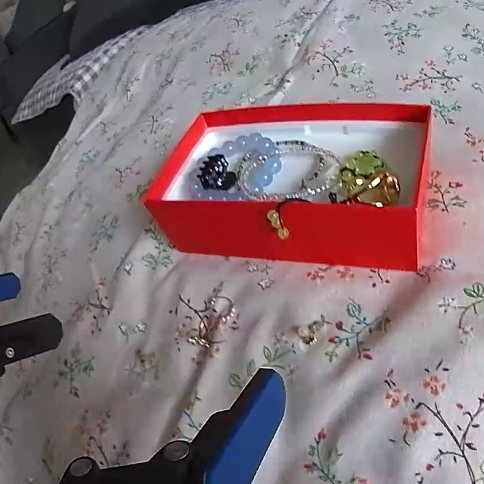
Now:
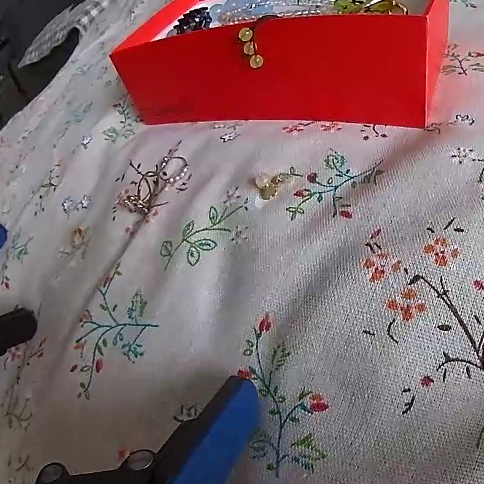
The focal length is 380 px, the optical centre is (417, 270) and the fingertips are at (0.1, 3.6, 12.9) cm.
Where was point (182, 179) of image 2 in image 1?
[232, 318]
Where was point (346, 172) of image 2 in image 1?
[363, 320]
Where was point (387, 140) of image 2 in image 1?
[390, 286]
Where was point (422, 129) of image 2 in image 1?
[415, 273]
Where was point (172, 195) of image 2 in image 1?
[228, 334]
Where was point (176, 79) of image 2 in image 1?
[210, 230]
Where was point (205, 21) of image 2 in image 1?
[225, 172]
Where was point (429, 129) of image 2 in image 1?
[420, 274]
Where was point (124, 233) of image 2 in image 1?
[191, 362]
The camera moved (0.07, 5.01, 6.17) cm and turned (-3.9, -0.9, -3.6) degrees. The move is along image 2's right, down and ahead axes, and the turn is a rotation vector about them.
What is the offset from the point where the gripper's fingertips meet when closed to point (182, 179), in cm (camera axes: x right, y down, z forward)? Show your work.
Same point in image 1: (232, 318)
Lens distortion: too large to triangulate
Depth by eye ≈ 14.7 cm
Right of the camera ≈ -10.8 cm
Down from the camera ≈ -4.2 cm
Offset = (right, down, depth) − fingertips = (-10.8, -4.2, 14.7) − (0.1, 3.6, 12.9) = (-10.9, -7.8, 1.8) cm
Would the fingertips close on that exact spot? no
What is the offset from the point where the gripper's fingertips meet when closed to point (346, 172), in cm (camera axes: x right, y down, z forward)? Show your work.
Same point in image 1: (363, 320)
Lens distortion: small
Corrected for the turn = (363, 320) rotated by (3.9, 0.9, 3.6) degrees = (367, 291)
Shift in y = 291 − 172 = 119 px
Pixels from centre = 291 − 270 = 21 px
Depth = (focal length × move down − pixels from centre × move ahead) / shift = (380 × 5.01 − 21 × 6.17) / 119 = (1903.8 − 129.57) / 119 = 1774.23 / 119 = 14.9 cm
Right of the camera ≈ -2.9 cm
Down from the camera ≈ -4.0 cm
Offset = (right, down, depth) − fingertips = (-2.9, -4.0, 14.9) − (0.1, 3.6, 12.9) = (-3.0, -7.6, 2.0) cm
Would the fingertips close on that exact spot? no
